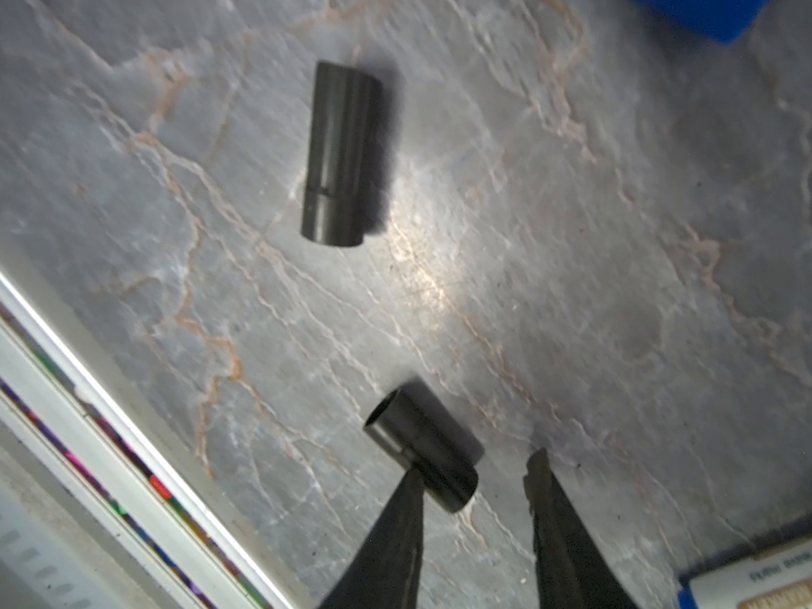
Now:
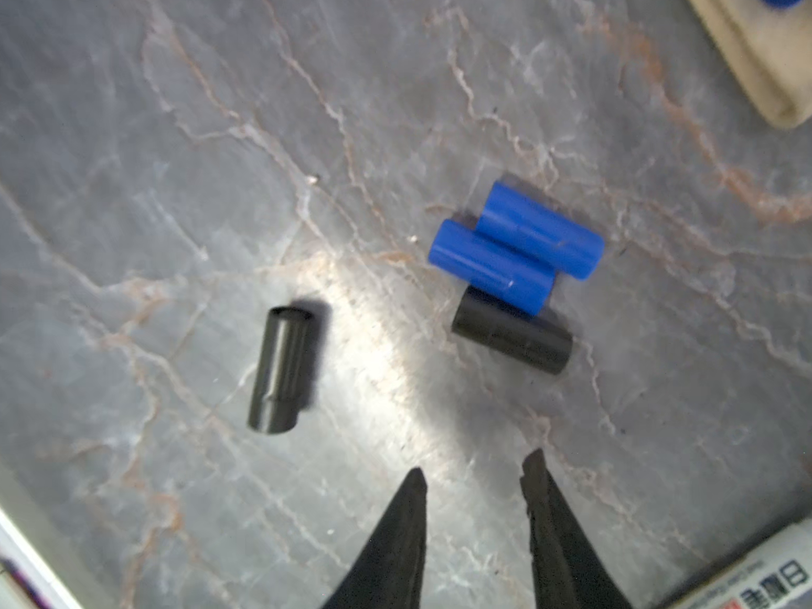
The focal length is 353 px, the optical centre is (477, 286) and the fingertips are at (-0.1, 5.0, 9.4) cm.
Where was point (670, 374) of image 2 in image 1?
out of view
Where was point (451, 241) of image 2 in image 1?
out of view
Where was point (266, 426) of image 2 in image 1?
[322, 232]
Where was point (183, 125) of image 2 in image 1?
out of view
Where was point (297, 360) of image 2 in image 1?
[359, 143]
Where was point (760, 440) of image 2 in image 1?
out of view
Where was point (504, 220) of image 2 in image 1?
out of view
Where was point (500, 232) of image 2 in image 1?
out of view
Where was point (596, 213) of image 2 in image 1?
out of view
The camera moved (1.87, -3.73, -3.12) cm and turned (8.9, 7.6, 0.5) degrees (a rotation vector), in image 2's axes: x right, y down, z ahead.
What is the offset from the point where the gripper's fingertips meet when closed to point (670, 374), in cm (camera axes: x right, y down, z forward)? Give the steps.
Same point in image 1: out of view, so can't triangulate
Depth ≈ 11.2 cm
Right of the camera ≈ 6.1 cm
Down from the camera ≈ 2.6 cm
From the fingertips = (right, down, depth) - fingertips = (6.1, 2.6, 11.2) - (-0.1, 5.0, 9.4) = (6.2, -2.4, 1.8) cm
Between the fingers? no
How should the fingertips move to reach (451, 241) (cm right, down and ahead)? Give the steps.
Same point in image 1: out of view, so can't triangulate
Depth ≈ 9.6 cm
Right of the camera = (x - centre x) * depth / focal length = (451 - 477) * 9.6 / 353 = -0.7 cm
Down from the camera = (y - centre y) * depth / focal length = (241 - 286) * 9.6 / 353 = -1.2 cm
From the fingertips = (right, down, depth) - fingertips = (-0.7, -1.2, 9.6) - (-0.1, 5.0, 9.4) = (-0.6, -6.2, 0.2) cm
Between the fingers? no
